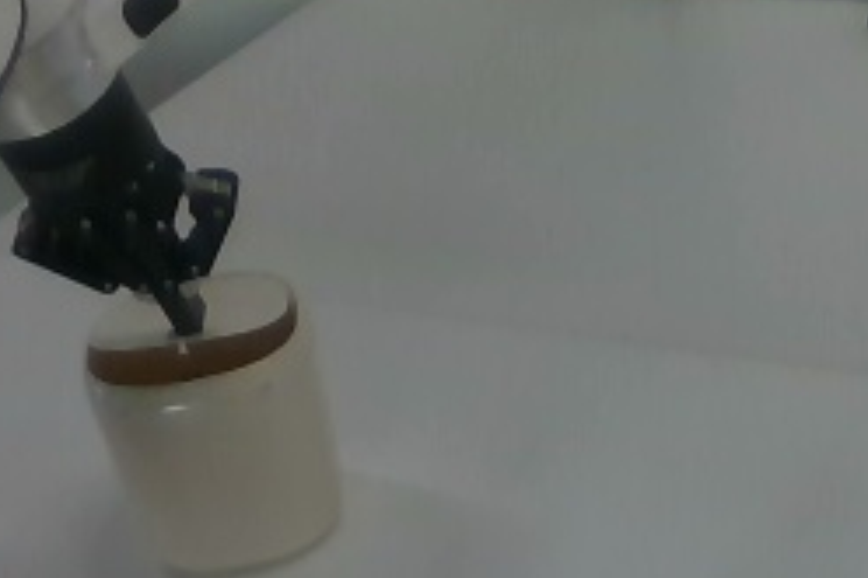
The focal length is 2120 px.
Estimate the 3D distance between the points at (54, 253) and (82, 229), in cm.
3.5
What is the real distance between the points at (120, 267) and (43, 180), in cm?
8.9
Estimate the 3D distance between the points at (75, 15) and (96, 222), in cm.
13.4
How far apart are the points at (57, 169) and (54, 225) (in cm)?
7.4
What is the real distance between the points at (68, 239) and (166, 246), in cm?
5.7
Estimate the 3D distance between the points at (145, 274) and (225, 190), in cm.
7.5
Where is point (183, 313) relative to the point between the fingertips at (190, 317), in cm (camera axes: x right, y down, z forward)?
0.0, -0.1, -1.9
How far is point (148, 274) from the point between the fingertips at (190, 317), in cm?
4.9
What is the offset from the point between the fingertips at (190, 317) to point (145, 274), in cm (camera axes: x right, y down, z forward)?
-1.6, -2.0, -4.5
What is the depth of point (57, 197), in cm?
107.2
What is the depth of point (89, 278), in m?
1.154
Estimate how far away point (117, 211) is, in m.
1.116
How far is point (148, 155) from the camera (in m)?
1.086
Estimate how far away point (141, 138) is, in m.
1.081
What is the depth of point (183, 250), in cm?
115.2
